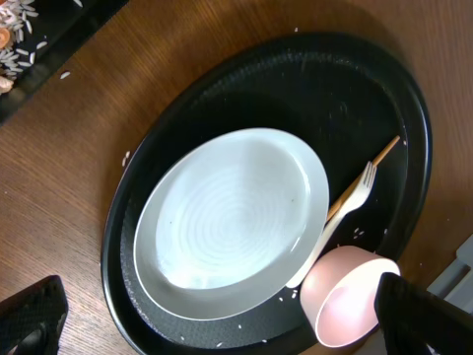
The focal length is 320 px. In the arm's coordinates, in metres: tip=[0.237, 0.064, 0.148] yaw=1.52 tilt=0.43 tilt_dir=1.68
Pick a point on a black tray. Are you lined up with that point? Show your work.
Black tray: at (315, 85)
Going straight down, the gripper lands at: (136, 153)
Gap right in the picture ≈ 0.157 m
Gap up in the picture ≈ 0.038 m
Picture right, in the arm's axes = (cos(yaw), sin(yaw)) = (cos(1.52), sin(1.52)) = (0.051, 0.999)
Picture up, in the arm's axes = (-sin(yaw), cos(yaw)) = (-0.999, 0.051)
Move = gap right * picture right + gap up * picture up = 0.157 * (0.051, 0.999) + 0.038 * (-0.999, 0.051) = (-0.030, 0.159) m
Target = tip + move = (0.237, 0.064) + (-0.030, 0.159) = (0.207, 0.223) m
Length of the move = sqrt((-0.030)^2 + 0.159^2) = 0.162 m
Lined up (within 0.02 m)? 0.162 >= 0.02, so no
